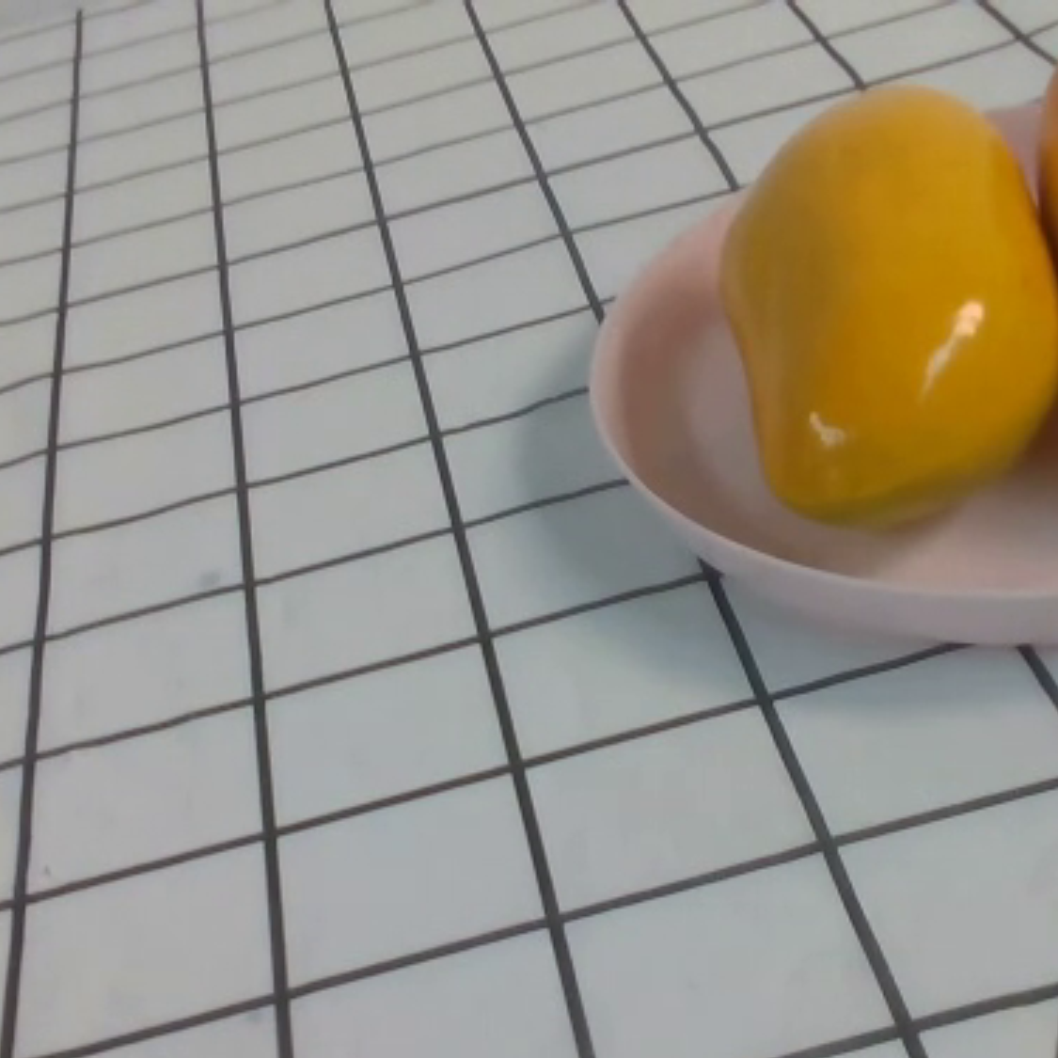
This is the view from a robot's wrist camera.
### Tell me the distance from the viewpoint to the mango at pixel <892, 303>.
Around 31.2 cm.

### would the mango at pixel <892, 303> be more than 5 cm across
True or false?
True.

